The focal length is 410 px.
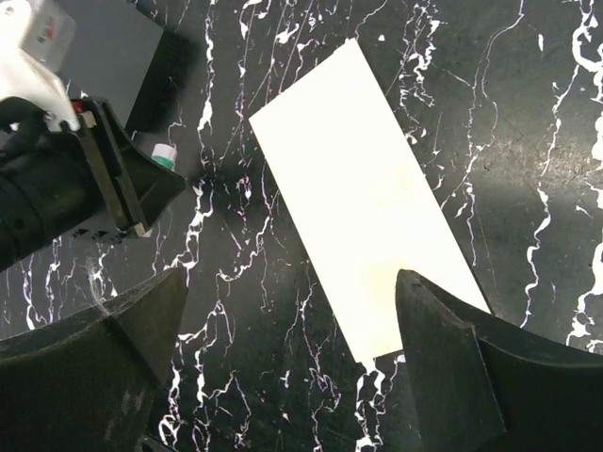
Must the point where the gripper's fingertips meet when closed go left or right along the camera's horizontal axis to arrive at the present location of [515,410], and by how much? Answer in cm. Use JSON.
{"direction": "right", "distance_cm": 3.9}

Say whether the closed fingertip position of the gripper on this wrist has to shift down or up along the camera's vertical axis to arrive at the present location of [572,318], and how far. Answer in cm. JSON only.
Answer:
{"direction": "down", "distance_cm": 3.8}

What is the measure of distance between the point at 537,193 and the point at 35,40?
12.21 inches

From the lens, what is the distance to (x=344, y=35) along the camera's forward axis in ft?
1.00

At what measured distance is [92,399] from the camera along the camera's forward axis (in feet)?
0.28

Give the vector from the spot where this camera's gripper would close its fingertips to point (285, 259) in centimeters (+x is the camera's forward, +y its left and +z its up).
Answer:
(19.5, 0.8, -0.9)

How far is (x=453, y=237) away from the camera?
0.28 meters

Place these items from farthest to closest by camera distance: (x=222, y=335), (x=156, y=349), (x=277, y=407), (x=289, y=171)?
(x=222, y=335)
(x=277, y=407)
(x=289, y=171)
(x=156, y=349)

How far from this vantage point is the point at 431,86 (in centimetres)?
27.7

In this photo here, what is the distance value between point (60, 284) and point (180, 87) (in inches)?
11.71

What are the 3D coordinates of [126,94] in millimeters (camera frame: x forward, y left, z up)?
(385, 164, 123)

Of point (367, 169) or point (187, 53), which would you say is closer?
point (367, 169)

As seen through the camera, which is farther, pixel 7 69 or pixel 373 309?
pixel 373 309

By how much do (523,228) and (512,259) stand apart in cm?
2.1

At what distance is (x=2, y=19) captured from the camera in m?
0.22

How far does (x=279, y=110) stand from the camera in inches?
13.21

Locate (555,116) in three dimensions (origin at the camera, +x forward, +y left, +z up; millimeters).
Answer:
(244, -155, 67)

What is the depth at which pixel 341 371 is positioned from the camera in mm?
326

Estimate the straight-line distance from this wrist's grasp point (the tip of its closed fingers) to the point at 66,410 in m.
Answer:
0.09

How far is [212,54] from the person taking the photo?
14.38 inches

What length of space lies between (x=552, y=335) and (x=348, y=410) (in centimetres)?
16.3

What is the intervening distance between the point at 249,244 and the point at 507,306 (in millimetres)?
209

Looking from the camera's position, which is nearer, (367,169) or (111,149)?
(111,149)

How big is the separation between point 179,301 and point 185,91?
0.29 m

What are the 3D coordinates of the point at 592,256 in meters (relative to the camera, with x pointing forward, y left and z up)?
(0.240, -0.175, -0.018)

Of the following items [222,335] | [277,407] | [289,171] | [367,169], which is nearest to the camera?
[367,169]

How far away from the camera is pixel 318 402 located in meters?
0.34
